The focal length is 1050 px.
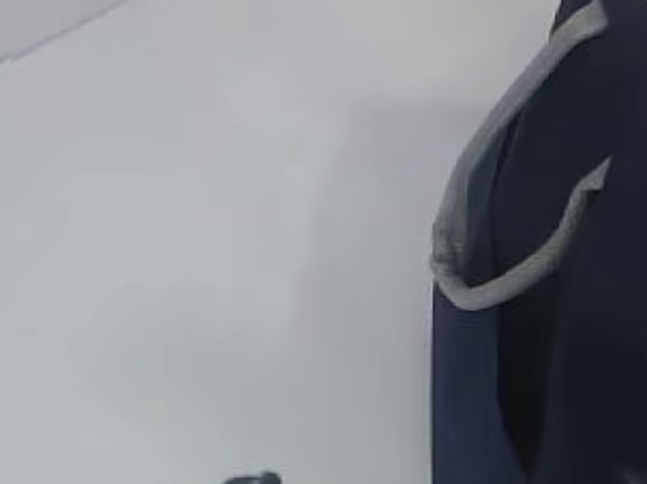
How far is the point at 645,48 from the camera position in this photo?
15.43 inches

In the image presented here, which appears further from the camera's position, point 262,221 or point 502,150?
point 262,221

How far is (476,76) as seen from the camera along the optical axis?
669mm

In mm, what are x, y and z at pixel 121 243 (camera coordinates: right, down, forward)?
(-119, 1, 640)

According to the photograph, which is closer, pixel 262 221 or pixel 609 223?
pixel 609 223

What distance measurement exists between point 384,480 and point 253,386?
91mm

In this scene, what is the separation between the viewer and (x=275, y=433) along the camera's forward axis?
552mm

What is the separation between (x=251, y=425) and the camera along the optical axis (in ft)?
1.828

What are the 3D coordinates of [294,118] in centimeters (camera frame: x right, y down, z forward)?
(-1.8, -7.8, 67.4)

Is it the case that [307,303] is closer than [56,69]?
Yes

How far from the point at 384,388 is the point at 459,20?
0.274 m

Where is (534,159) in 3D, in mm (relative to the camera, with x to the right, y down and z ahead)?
(90, -35, 443)

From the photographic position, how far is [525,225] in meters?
0.450

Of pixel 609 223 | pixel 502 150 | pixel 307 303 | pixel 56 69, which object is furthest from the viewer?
pixel 56 69

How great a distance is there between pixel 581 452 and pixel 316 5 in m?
0.450

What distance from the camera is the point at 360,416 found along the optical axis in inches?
21.62

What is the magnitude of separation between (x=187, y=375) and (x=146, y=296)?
6.0 centimetres

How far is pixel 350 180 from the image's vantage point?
63.8cm

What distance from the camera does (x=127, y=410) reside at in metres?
0.575

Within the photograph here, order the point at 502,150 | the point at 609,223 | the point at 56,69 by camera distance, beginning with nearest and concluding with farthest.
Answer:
1. the point at 609,223
2. the point at 502,150
3. the point at 56,69

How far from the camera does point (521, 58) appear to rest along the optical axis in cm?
67.2

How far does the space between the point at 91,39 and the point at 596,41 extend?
1.408 ft

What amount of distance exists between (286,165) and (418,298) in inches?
5.10
